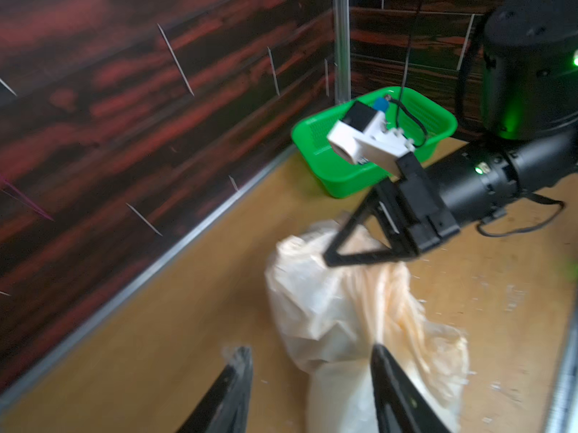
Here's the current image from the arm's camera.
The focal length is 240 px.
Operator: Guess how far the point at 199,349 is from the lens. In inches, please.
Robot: Somewhere near 18.2 inches.
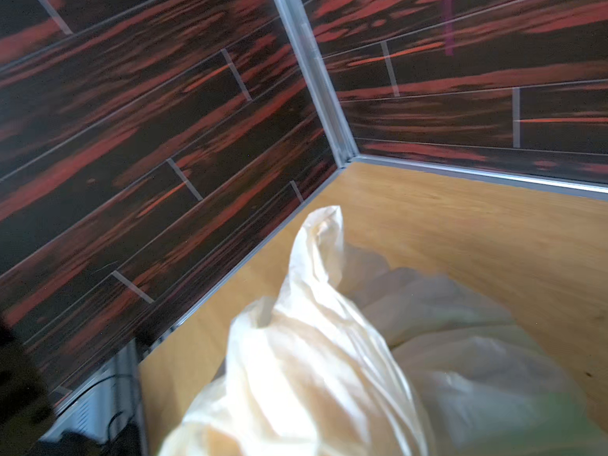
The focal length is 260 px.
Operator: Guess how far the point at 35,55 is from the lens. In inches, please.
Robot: Somewhere near 17.4 inches.
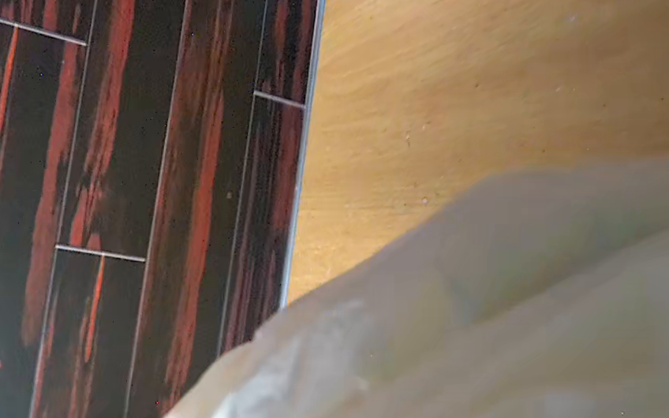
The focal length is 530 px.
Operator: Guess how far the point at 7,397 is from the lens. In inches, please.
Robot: Somewhere near 20.5 inches.
